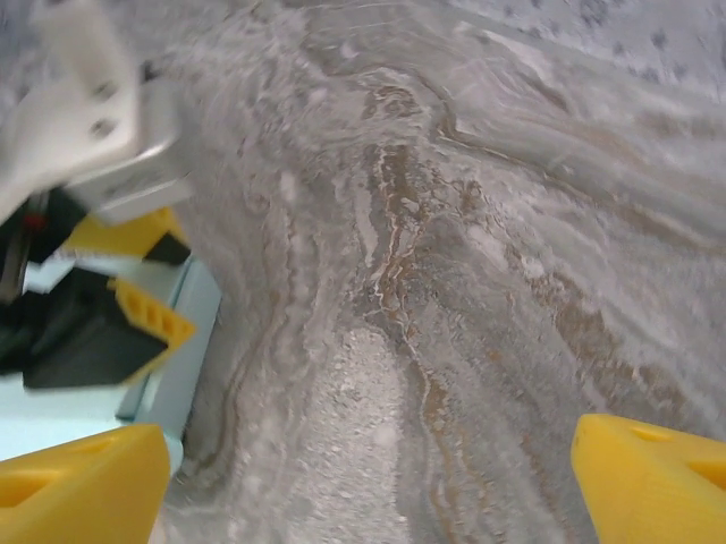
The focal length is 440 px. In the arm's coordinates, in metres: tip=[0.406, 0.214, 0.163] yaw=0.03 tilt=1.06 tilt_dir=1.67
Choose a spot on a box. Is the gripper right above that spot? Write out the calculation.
Box: at (51, 414)
Where the gripper would land: (408, 519)
Offset right in the picture ~ -0.161 m
Offset up in the picture ~ 0.041 m
Picture right, in the arm's axes = (cos(yaw), sin(yaw)) = (cos(0.03), sin(0.03)) = (1.000, 0.030)
Picture up, in the arm's axes = (-sin(yaw), cos(yaw)) = (-0.030, 1.000)
Move = offset right * picture right + offset up * picture up = -0.161 * (1.000, 0.030) + 0.041 * (-0.030, 1.000) = (-0.162, 0.036) m
New position = tip + move = (0.406, 0.214) + (-0.162, 0.036) = (0.244, 0.250) m
Distance to move = sqrt((-0.162)**2 + 0.036**2) = 0.166 m
Lined up (within 0.02 m)? 0.166 >= 0.02, so no
